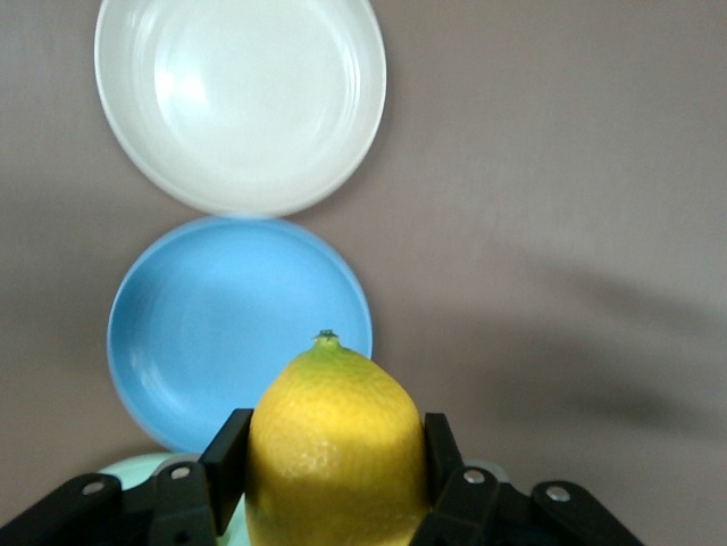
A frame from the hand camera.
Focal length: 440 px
**What's the distance to point (665, 452) from the camera position? Answer in a sentence.**
Point (665, 452) sits about 42.7 cm away.

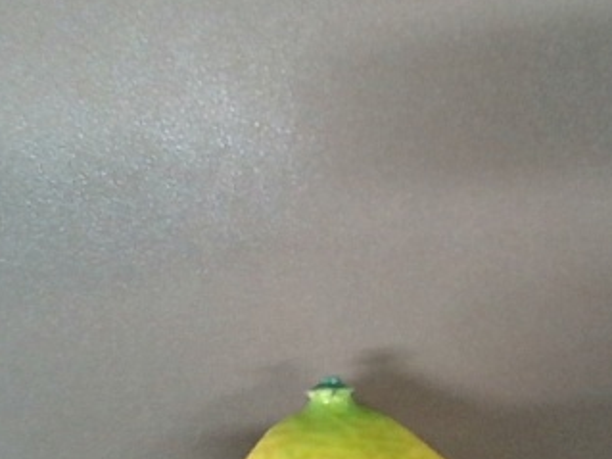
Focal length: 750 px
**What's the distance to point (467, 358) from the camera position? Answer in a sentence.**
Point (467, 358) sits about 16.2 cm away.

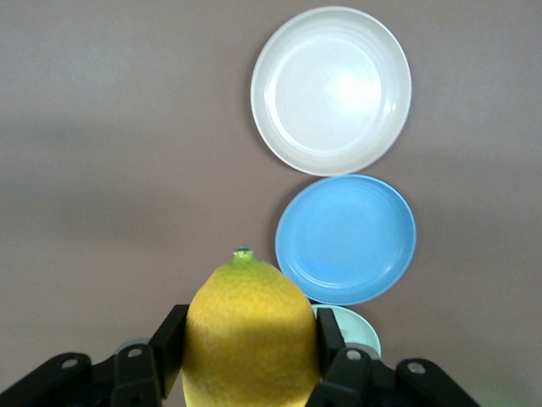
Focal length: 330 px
**What's the distance to point (77, 395) from the camera position? Answer in a sentence.**
Point (77, 395) sits about 10.1 cm away.

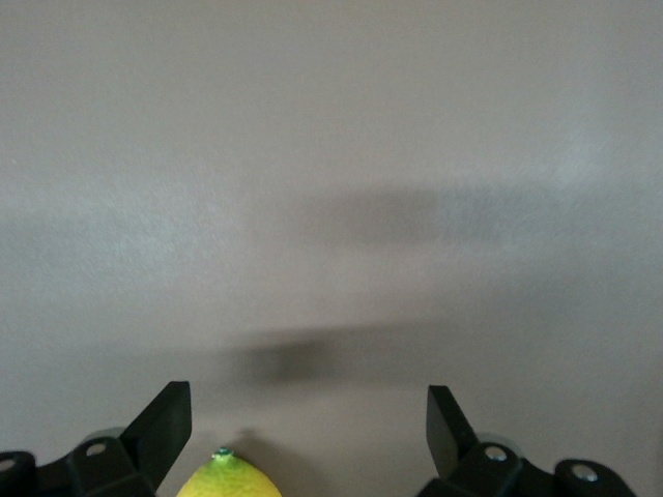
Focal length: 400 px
**What's the distance to point (456, 276) from the camera position? Answer in a sentence.**
Point (456, 276) sits about 22.2 cm away.

